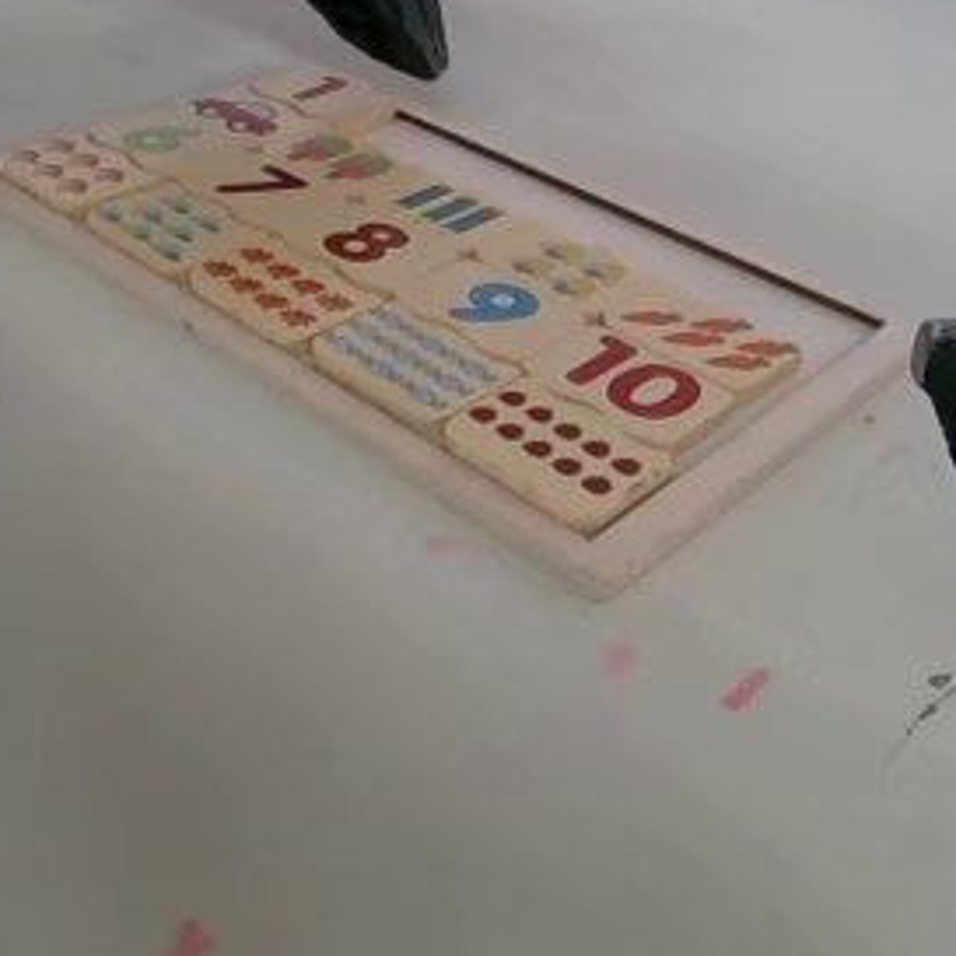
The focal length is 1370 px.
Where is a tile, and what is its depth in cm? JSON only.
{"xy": [551, 449], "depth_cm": 25.3}
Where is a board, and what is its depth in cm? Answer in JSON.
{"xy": [551, 358], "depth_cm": 28.0}
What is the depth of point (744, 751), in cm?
19.9
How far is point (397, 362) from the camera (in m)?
0.276
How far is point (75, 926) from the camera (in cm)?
16.7
